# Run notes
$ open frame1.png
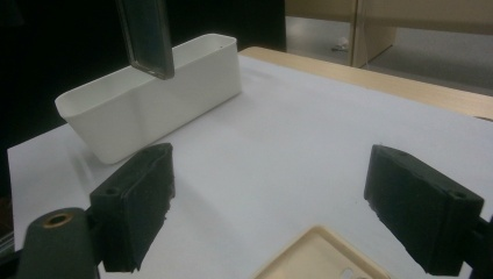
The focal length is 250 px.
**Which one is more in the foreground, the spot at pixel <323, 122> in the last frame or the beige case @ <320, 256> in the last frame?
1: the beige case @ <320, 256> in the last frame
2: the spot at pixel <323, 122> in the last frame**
1: the beige case @ <320, 256> in the last frame

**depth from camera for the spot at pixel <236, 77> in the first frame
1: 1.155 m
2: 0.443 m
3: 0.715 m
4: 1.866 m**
2: 0.443 m

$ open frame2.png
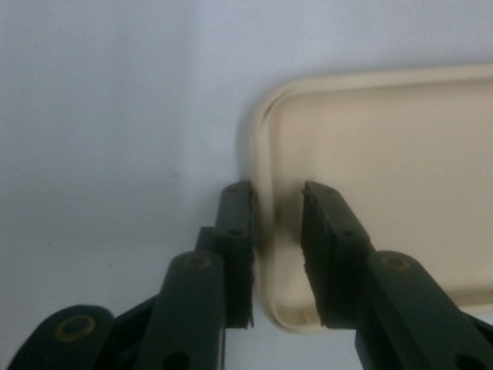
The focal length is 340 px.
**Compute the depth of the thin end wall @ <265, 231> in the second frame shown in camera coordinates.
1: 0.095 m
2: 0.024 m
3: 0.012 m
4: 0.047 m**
1: 0.095 m

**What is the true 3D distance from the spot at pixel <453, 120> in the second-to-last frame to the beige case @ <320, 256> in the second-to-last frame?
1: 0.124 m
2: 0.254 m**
2: 0.254 m

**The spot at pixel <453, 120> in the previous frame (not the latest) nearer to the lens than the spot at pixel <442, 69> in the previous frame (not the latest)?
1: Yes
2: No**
1: Yes

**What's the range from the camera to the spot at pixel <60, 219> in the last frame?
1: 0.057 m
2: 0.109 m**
2: 0.109 m

